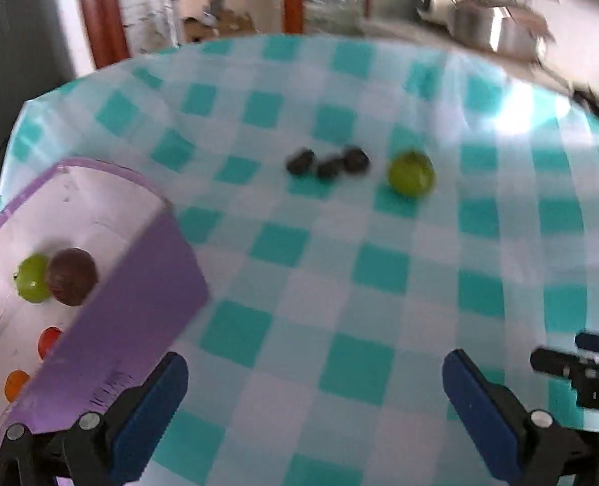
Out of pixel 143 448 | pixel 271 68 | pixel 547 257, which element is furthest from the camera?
pixel 271 68

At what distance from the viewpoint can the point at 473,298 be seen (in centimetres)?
27.9

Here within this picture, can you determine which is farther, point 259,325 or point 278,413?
point 259,325

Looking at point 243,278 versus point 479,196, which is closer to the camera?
point 243,278

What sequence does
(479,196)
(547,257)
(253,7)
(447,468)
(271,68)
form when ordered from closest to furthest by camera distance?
(447,468)
(547,257)
(479,196)
(271,68)
(253,7)

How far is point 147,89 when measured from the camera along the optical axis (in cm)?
40.0

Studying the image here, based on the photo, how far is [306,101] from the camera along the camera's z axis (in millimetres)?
427

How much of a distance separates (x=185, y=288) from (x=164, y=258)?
4.5 centimetres

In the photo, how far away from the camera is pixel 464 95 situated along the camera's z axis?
37.5 centimetres

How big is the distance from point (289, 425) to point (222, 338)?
9.8 cm

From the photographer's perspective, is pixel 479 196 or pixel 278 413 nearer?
pixel 278 413

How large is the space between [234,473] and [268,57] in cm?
51.3

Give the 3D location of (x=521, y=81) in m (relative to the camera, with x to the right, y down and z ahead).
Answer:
(0.329, -0.256, 0.336)

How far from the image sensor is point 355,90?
1.349ft

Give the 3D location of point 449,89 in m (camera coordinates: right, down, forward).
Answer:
(0.213, -0.230, 0.378)

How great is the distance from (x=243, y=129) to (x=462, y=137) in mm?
330

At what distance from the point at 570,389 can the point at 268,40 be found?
1.968ft

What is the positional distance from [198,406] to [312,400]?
95 mm

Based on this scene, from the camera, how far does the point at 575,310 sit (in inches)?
9.22

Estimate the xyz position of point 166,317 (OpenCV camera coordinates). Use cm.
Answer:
(-11.2, 6.0, 23.8)

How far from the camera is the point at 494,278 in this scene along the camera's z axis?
0.963 ft

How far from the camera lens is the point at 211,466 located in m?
0.188

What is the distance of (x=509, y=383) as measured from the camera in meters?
0.214
